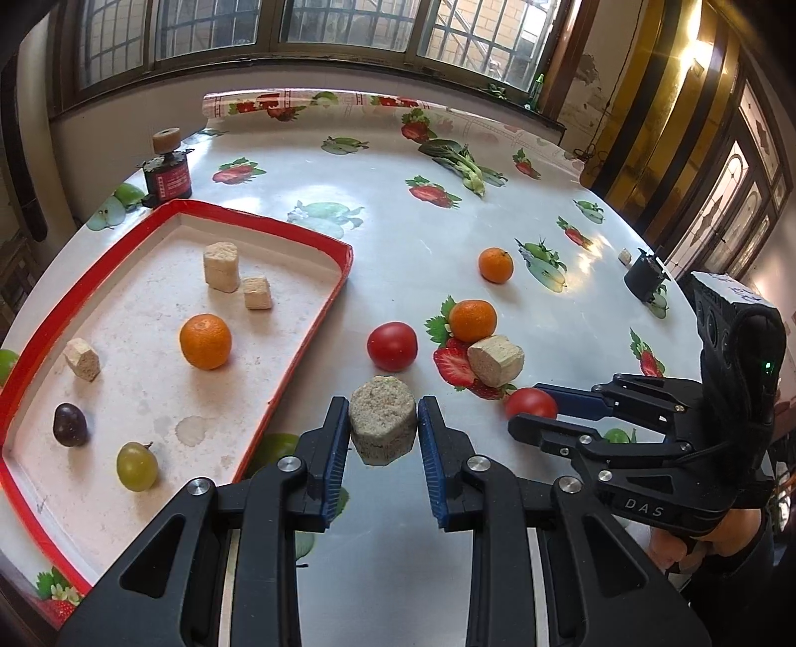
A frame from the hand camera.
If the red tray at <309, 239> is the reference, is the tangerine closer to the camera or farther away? Closer.
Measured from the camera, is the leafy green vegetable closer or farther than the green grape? Farther.
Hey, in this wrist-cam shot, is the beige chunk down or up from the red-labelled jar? Down.
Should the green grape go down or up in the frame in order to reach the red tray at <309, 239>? Up.
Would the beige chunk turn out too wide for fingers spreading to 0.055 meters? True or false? False.
